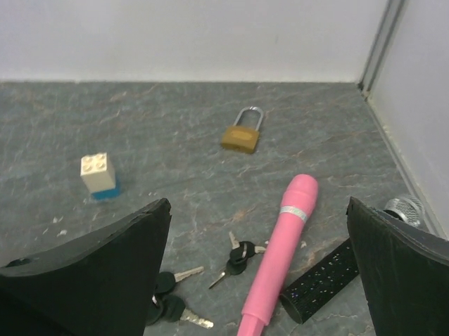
After going 2 centimetres forward, am I still short of the key seen at 167,279? True or false? True.
Say whether the black glittery tube seen at 314,288 is less than 16 centimetres from the pincer tips. True or false? False.
Is the pink tube seen at 298,204 less than 50 centimetres away from the gripper tips or not? True or false? True.
how far is the key seen at 167,279 off the gripper centerline, left or right, in centimeters? left: 10.6
